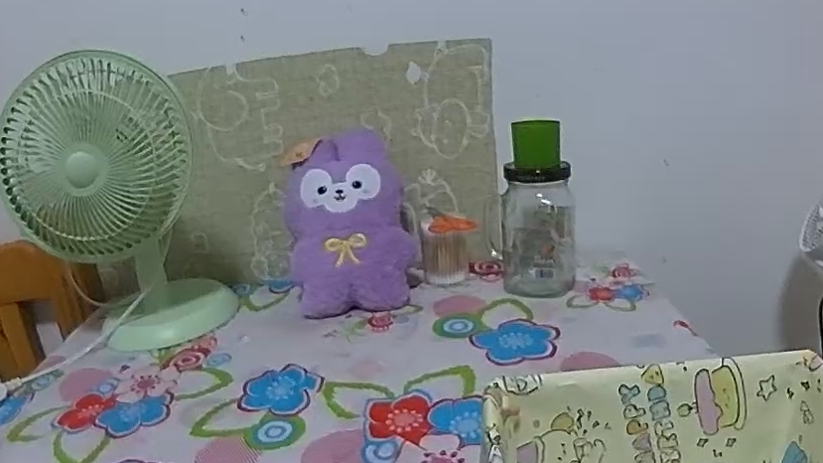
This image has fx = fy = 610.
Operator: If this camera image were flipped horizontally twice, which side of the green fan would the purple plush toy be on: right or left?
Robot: right
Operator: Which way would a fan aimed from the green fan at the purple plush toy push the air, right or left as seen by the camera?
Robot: right
